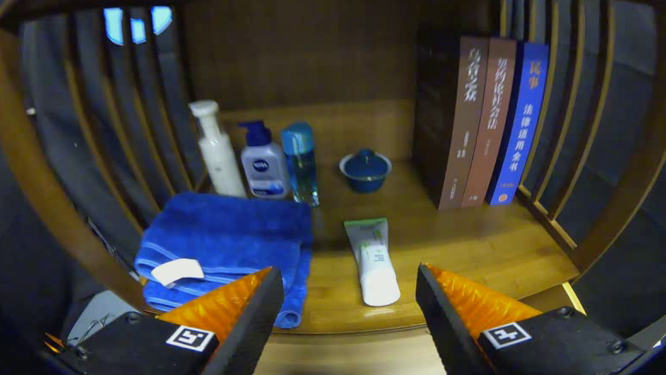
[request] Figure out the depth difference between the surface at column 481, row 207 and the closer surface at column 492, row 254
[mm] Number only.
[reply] 70
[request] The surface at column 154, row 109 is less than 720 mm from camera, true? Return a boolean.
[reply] true
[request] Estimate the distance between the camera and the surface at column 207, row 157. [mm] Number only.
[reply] 338
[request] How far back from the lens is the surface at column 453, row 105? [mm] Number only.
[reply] 275
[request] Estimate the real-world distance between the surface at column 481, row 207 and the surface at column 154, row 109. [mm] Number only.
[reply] 480
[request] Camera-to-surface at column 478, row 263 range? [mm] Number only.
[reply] 284
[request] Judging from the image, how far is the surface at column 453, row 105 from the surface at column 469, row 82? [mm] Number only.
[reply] 36
